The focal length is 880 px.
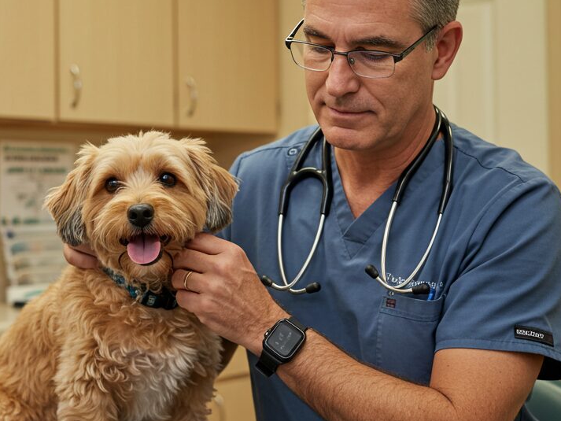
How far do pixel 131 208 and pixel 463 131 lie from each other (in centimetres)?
67

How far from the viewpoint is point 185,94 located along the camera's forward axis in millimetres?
3382

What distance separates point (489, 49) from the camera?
3.29m

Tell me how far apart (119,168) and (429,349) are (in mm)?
559

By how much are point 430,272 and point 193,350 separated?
0.40 m

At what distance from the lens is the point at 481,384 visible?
4.13 ft

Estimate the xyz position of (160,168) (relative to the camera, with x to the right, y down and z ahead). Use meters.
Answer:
(-0.17, -0.06, 1.25)

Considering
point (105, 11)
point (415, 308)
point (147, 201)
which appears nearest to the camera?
point (147, 201)

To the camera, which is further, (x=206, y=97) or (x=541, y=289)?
(x=206, y=97)

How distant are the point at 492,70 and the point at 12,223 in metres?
1.87

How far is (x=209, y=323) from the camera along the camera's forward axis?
124 cm

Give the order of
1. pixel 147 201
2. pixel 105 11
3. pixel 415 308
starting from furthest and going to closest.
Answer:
pixel 105 11
pixel 415 308
pixel 147 201

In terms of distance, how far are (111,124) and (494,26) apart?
4.74 ft

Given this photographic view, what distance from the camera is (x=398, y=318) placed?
141 cm

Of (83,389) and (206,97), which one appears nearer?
(83,389)

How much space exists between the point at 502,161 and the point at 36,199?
7.55 feet

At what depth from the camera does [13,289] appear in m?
3.04

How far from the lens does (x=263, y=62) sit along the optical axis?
3.72 meters

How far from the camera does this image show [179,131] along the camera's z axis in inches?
137

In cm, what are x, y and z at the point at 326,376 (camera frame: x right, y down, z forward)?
(6, 23, 124)

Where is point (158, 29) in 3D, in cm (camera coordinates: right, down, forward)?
(-46, -68, 327)

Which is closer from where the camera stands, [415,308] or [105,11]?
[415,308]

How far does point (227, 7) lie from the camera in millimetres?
3547
